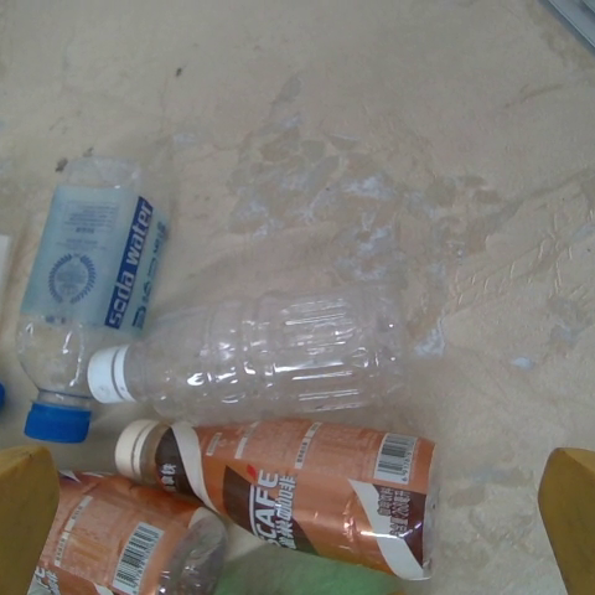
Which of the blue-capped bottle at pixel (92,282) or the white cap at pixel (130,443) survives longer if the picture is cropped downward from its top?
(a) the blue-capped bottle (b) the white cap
(b)
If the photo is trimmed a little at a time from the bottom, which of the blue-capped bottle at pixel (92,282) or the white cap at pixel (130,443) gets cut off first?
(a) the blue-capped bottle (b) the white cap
(b)
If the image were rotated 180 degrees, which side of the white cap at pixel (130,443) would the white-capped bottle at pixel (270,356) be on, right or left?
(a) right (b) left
(b)
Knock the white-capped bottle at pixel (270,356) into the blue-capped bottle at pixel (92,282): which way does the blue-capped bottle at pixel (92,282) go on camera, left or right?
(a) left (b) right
(a)
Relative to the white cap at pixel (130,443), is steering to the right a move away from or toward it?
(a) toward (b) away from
(b)
